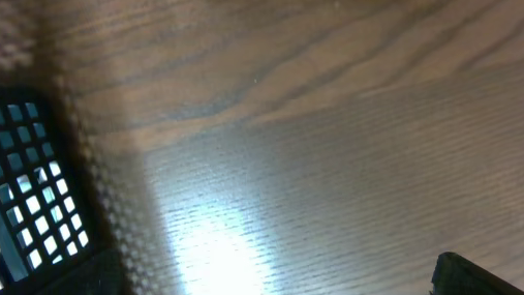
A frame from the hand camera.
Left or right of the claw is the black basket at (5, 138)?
Easy: left.

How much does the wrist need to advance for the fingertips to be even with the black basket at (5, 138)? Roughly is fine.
0.08 m along the approach axis.

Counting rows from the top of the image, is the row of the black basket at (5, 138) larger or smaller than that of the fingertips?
The row number is smaller for the black basket at (5, 138).

